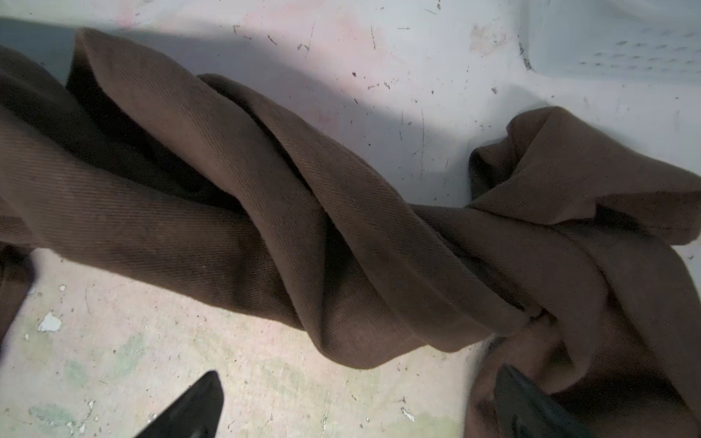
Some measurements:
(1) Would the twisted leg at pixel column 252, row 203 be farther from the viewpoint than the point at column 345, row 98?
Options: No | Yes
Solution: No
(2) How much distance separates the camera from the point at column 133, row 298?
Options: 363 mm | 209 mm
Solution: 209 mm
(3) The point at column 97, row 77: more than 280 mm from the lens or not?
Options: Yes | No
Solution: No
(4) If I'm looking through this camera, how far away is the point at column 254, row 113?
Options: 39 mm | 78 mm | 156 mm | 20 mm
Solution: 156 mm
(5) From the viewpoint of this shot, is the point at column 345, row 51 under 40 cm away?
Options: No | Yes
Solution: Yes
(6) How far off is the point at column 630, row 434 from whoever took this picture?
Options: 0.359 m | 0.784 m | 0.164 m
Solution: 0.164 m
